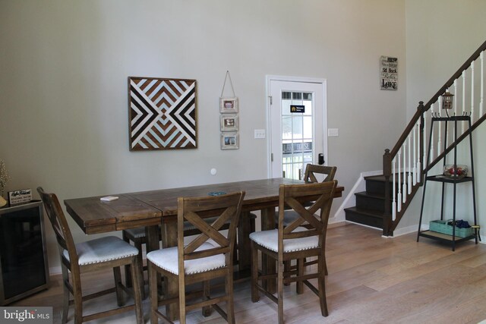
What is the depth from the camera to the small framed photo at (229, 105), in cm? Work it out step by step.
Edge pixels: (219, 105), (238, 105)
Actual span across the line of sight ≈ 22.0 cm
Span in pixels = 238 - 219 = 19 px
Focal length ≈ 370 px
Depth = focal length × actual span / span in pixels = 370 × 22.0 / 19 = 428.4 cm
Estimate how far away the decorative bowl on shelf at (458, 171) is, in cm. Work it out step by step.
Edge pixels: (443, 170), (468, 171)
Actual span across the line of sight ≈ 29.5 cm
Span in pixels = √((468 - 443)² + (171 - 170)²) = 25 px
Depth = focal length × actual span / span in pixels = 370 × 29.5 / 25 = 436.6 cm
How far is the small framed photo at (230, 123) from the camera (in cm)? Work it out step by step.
Edge pixels: (220, 122), (238, 122)
Actual span across the line of sight ≈ 21.7 cm
Span in pixels = 238 - 220 = 18 px
Depth = focal length × actual span / span in pixels = 370 × 21.7 / 18 = 446.1 cm
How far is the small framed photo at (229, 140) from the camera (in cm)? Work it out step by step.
Edge pixels: (220, 141), (239, 141)
Actual span across the line of sight ≈ 21.9 cm
Span in pixels = 239 - 220 = 19 px
Depth = focal length × actual span / span in pixels = 370 × 21.9 / 19 = 426.5 cm
